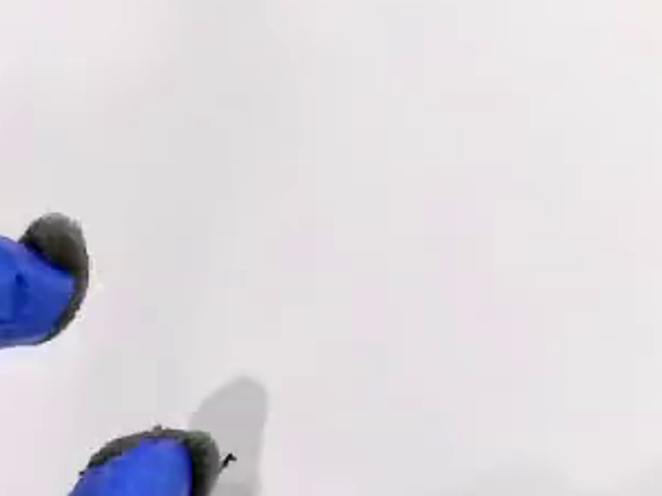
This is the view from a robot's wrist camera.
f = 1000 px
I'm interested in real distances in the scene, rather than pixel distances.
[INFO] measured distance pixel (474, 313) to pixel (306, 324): 3cm
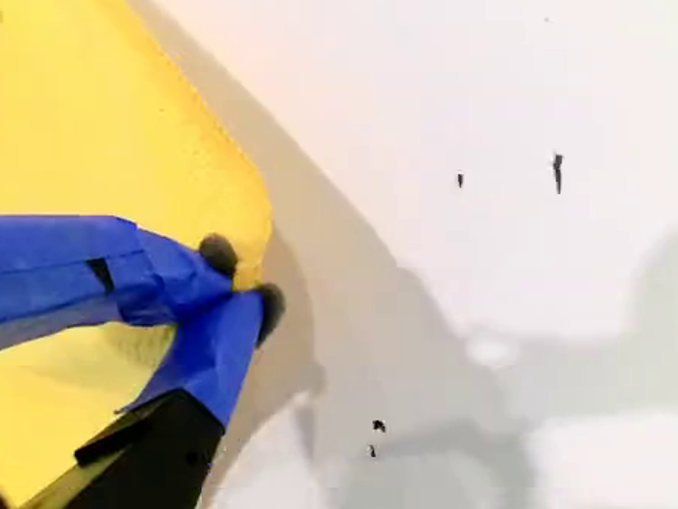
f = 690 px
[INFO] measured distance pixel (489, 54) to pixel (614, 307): 7cm
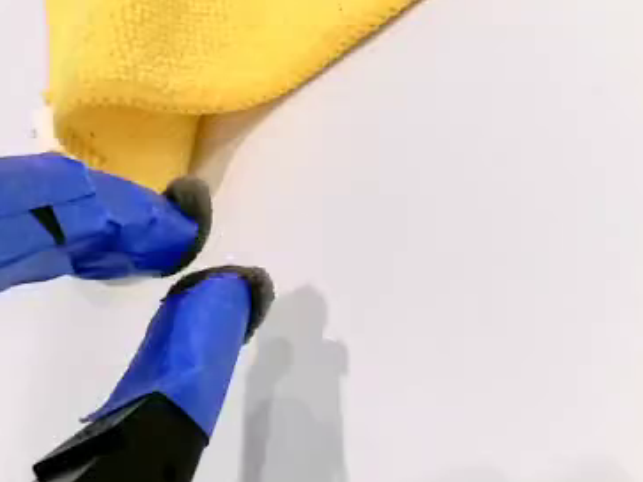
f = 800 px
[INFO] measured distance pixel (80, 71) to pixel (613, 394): 12cm
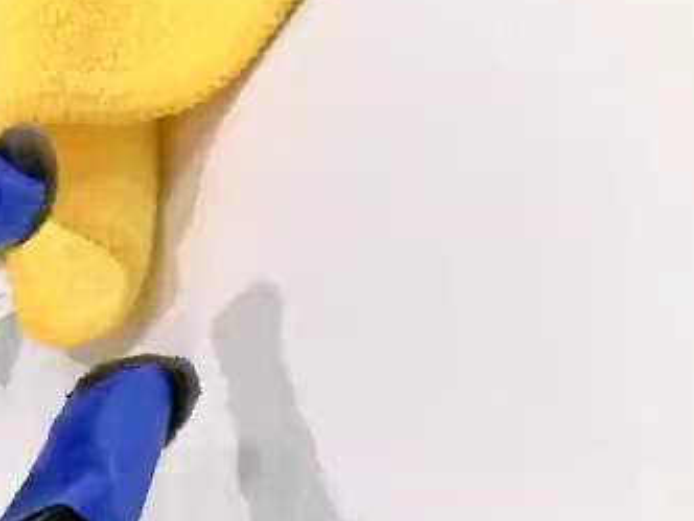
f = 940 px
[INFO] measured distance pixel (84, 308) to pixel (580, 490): 10cm
